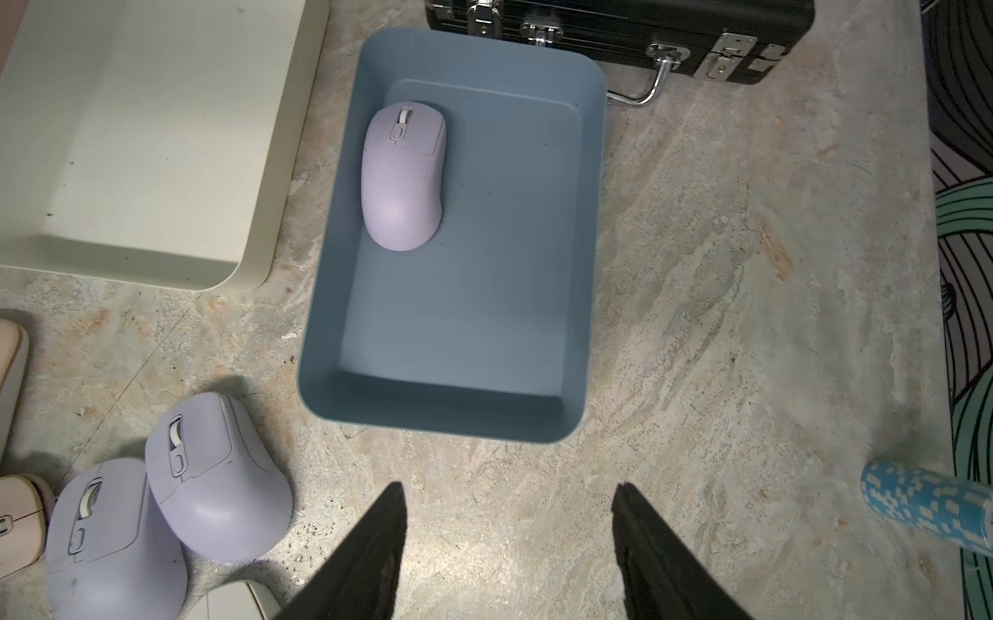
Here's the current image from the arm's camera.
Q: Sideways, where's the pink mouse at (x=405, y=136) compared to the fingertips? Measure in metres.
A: About 0.074 m left, I think.
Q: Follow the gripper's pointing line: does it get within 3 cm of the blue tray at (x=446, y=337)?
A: No.
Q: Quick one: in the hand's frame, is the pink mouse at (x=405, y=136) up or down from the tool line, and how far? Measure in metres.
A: The gripper should go 0.078 m up.
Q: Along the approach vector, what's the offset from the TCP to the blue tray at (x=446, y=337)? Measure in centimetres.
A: 17.0 cm more.
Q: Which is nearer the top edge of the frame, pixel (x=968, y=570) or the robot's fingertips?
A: The robot's fingertips are closer to the top edge than pixel (x=968, y=570).
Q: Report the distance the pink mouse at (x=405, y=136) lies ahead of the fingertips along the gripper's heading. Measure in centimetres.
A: 21.7 cm along the approach axis.
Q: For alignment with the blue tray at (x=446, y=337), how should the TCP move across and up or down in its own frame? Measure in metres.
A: It's 0.046 m left and 0.052 m down.
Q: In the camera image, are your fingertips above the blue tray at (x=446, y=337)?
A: No.
